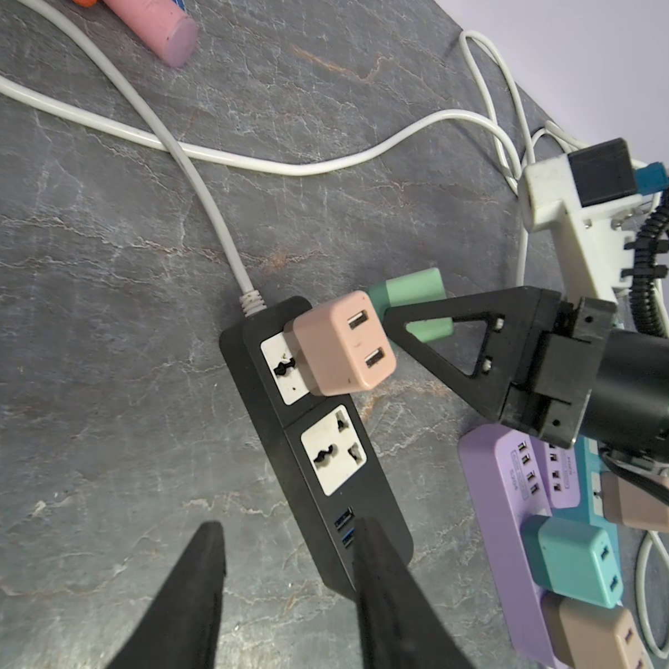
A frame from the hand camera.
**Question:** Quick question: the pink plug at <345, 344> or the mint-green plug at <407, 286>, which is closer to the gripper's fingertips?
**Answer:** The pink plug

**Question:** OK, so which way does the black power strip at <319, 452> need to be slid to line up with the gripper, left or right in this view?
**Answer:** Left

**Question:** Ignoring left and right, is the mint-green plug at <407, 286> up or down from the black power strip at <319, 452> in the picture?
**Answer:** Up

